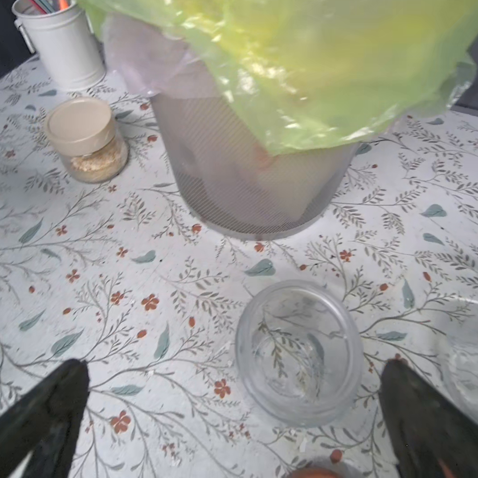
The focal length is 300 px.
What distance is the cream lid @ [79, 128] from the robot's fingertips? roughly 34.7 cm
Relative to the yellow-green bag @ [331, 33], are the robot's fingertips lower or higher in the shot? lower
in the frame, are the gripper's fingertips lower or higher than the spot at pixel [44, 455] higher
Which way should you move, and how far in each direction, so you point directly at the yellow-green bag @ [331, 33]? 3.9 cm right and 9.2 cm up
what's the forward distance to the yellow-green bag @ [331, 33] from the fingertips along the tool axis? roughly 8.0 cm
